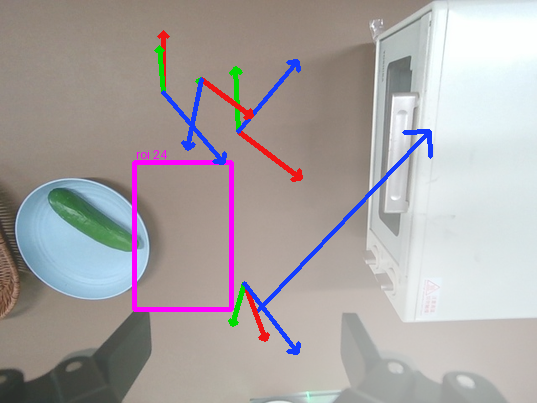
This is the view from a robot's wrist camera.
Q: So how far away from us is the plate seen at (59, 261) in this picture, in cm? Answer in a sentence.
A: That's 58.1 cm.
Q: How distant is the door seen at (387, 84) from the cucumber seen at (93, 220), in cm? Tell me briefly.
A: Close to 50.3 cm.
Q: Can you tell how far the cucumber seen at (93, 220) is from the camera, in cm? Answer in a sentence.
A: Its depth is about 53.1 cm.
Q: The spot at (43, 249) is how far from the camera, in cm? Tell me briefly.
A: Around 57.0 cm.
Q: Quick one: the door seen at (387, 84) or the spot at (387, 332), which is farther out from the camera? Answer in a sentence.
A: The spot at (387, 332) lies farther out.
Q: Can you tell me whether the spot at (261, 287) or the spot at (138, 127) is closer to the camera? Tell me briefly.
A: Should be the spot at (138, 127).
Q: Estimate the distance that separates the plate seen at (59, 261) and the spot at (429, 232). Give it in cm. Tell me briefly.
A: ~60.8 cm
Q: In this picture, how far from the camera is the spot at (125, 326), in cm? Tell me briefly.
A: 12.1 cm or so.
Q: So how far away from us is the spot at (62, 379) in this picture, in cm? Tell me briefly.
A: 8.8 cm from the camera.
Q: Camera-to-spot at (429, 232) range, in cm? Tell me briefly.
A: Roughly 36.3 cm from the viewpoint.
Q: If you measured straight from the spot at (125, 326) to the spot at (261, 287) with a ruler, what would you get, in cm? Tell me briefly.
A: Estimated: 51.0 cm.
